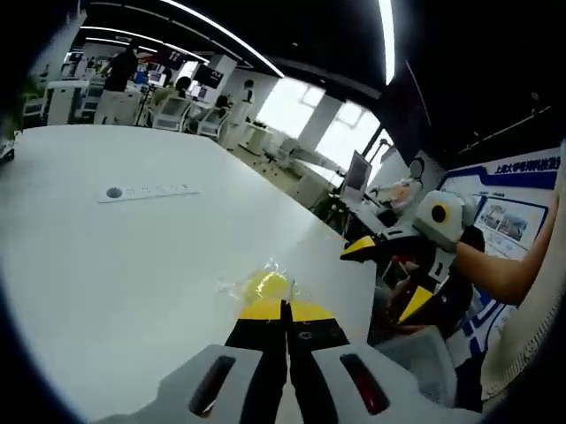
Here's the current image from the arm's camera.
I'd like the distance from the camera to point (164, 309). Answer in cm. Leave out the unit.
18.9
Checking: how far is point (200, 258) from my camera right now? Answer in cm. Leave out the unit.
30.8
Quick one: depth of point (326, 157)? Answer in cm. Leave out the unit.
471.7
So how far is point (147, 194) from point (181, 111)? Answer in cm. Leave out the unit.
239.9
